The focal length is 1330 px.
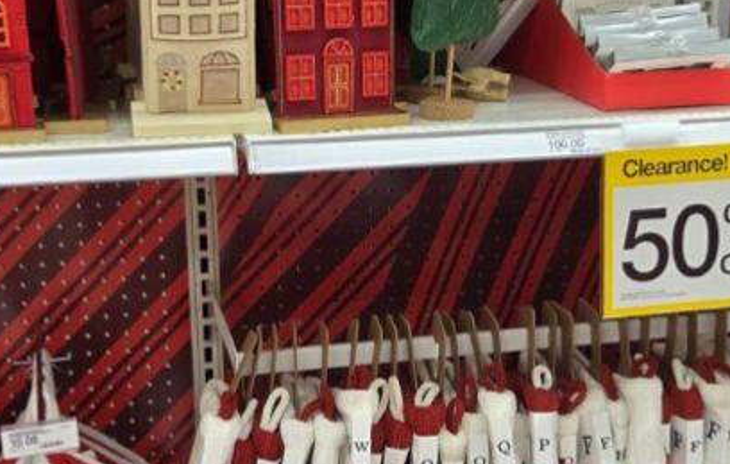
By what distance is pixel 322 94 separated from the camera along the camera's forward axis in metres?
1.34

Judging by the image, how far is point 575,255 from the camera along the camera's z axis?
1.87 metres

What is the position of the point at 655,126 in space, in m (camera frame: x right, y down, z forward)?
(0.29, -0.10, 1.33)

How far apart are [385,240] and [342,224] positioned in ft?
0.21

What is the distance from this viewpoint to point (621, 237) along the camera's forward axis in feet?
4.48

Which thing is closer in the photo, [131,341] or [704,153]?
[704,153]

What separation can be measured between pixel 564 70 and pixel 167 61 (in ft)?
1.49

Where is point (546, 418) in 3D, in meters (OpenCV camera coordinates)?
(0.20, 0.21, 1.46)

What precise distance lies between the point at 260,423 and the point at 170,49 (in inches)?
16.5

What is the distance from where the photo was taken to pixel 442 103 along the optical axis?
138 centimetres

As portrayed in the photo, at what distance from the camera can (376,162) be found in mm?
1292

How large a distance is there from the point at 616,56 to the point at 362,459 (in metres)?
0.50

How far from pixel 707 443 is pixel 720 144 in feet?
1.26

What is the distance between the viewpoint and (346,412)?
1.45 metres

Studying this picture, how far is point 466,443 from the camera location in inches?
57.4

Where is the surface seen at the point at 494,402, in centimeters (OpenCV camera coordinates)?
(14, 19, 146)

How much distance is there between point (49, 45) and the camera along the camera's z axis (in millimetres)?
1445

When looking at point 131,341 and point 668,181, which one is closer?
point 668,181

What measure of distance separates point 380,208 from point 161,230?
0.29 meters

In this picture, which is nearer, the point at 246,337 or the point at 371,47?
the point at 371,47

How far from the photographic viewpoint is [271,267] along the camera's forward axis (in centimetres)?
178
